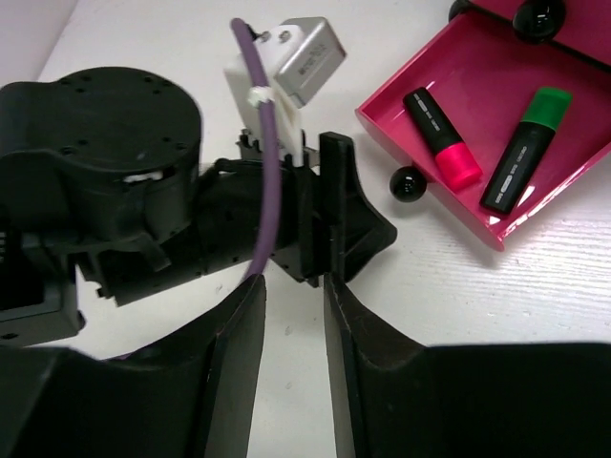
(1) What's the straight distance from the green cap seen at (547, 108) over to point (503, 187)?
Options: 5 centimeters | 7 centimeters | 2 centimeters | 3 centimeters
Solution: 7 centimeters
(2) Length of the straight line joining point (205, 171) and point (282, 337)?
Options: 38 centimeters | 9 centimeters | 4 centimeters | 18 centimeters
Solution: 18 centimeters
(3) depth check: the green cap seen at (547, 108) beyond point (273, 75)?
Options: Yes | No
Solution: Yes
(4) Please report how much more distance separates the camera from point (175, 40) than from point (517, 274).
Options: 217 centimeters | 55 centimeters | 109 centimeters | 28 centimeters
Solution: 28 centimeters
